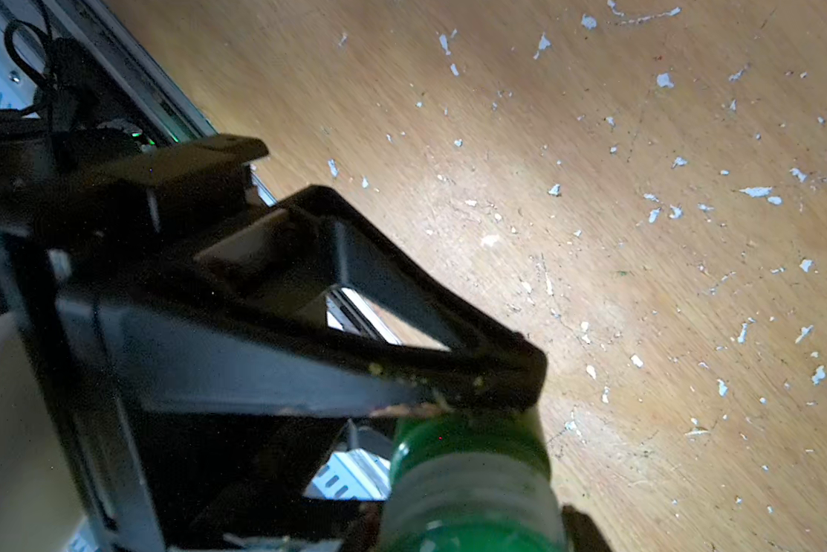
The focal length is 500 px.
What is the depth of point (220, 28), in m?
0.337
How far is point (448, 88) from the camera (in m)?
0.298
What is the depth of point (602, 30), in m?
0.263
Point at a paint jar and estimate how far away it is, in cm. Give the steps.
Position in the image: (472, 525)
Edges: (381, 533), (561, 520)
Apparent size = sqrt((561 - 381)**2 + (533 - 520)**2) = 180 px
True size ~ 2.9 cm
Distance = focal length * true size / apparent size = 500 * 2.9 / 180 = 8.1 cm
